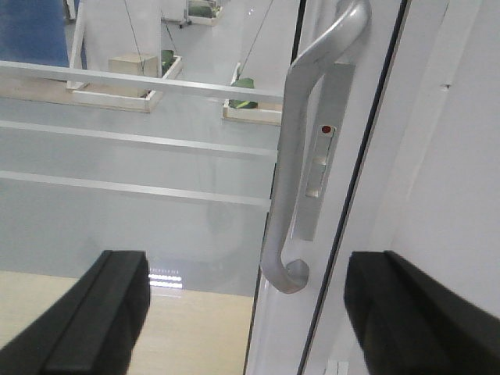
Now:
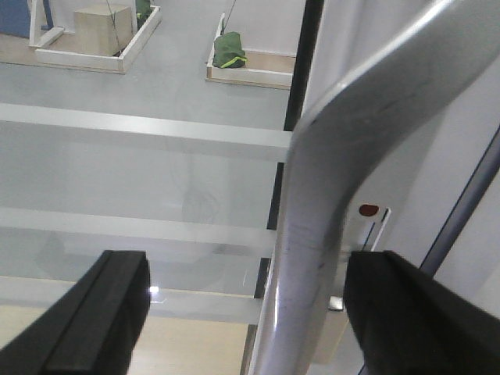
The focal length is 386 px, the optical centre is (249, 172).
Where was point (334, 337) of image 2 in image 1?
[310, 211]
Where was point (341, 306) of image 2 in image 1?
[317, 195]
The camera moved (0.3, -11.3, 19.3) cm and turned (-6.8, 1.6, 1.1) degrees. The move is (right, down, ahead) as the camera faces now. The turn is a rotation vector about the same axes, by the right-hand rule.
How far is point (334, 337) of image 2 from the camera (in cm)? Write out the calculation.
Same point in image 1: (310, 211)
Lens distortion: small
Corrected for the turn = (310, 211) rotated by (6.8, -1.6, -1.1) degrees = (299, 164)
Disparity in y = 164 - 337 = -173 px
Pixels from centre = 164 - 172 = -8 px
Depth = (focal length * move down - pixels from centre * move ahead) / disparity = (386 * (-11.3) - (-8) * 19.3) / (-173) = (-4361.8 - (-154.4)) / (-173) = -4207.4 / (-173) = 24.3 cm
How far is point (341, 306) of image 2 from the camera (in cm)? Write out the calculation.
Same point in image 1: (317, 195)
Lens distortion: small
Corrected for the turn = (317, 195) rotated by (6.8, -1.6, -1.1) degrees = (306, 148)
Disparity in y = 148 - 306 = -158 px
Pixels from centre = 148 - 172 = -24 px
Depth = (focal length * move down - pixels from centre * move ahead) / disparity = (386 * (-11.3) - (-24) * 19.3) / (-158) = (-4361.8 - (-463.2)) / (-158) = -3898.6 / (-158) = 24.7 cm
